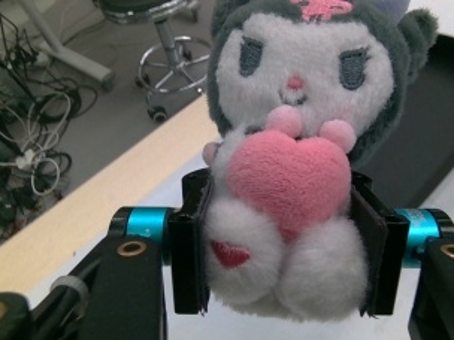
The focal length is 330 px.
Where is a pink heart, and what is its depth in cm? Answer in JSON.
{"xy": [288, 175], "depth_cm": 6.7}
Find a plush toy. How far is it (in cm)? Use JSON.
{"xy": [317, 60], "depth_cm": 7.6}
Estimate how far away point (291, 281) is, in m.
0.07
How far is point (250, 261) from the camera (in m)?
0.07
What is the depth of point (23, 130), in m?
1.32
